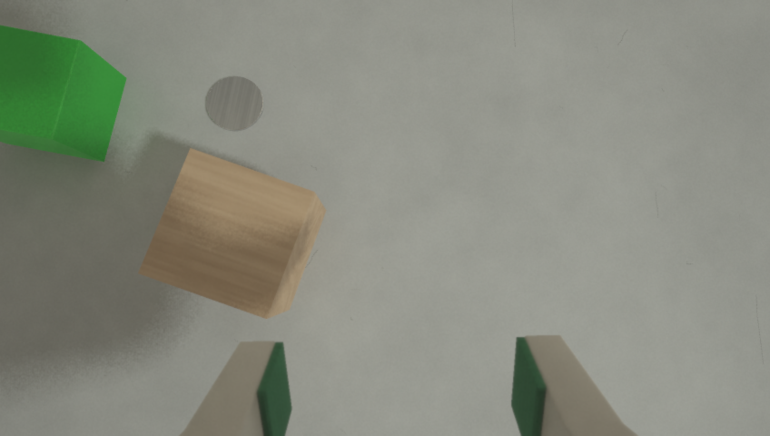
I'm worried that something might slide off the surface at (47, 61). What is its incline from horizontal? 0 degrees
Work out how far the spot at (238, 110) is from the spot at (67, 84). 62 mm
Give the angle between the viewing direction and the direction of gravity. 7 degrees
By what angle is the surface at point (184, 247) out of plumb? 90 degrees
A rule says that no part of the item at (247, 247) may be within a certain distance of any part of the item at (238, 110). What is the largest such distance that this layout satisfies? 20 mm
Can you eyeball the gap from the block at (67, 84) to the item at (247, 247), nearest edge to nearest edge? 52 mm
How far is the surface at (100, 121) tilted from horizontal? 90 degrees
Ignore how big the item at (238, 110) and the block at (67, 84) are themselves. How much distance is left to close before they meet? 37 mm
